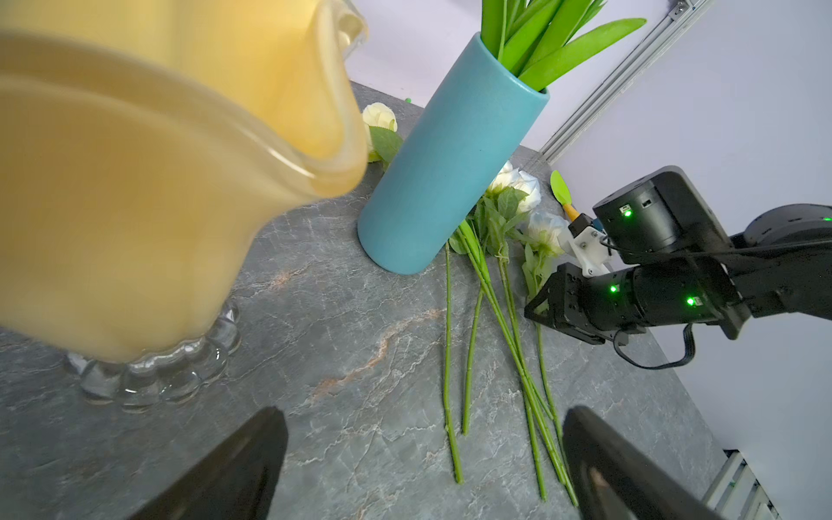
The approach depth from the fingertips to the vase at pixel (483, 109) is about 0.166 m.
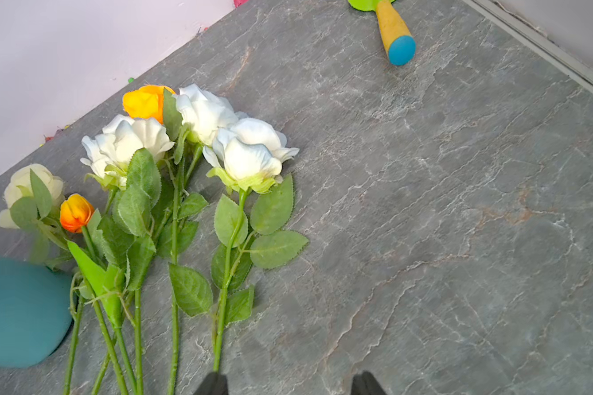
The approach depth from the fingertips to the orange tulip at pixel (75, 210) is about 0.237 m.
